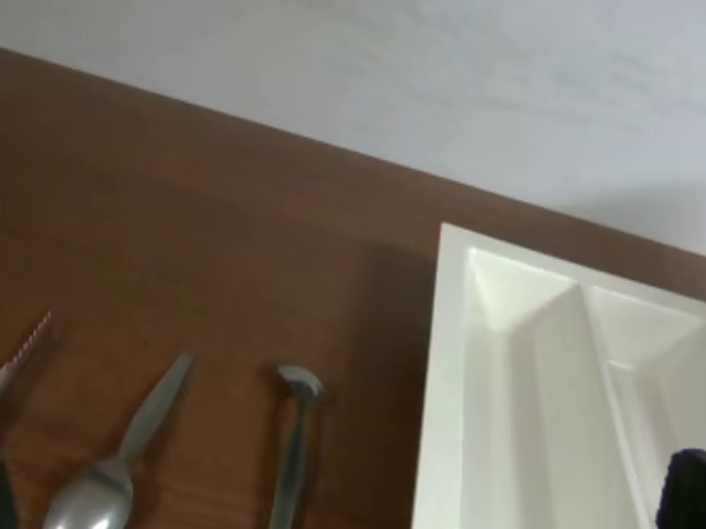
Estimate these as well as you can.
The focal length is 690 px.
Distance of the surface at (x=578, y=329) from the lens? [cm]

40.1 cm

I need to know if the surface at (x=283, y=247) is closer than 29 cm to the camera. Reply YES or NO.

NO

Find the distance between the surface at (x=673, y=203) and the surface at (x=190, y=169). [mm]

418 mm

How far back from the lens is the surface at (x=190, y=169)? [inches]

20.4 in

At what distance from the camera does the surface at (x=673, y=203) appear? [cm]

60.7 cm

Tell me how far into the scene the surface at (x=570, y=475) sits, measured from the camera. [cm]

33.5 cm

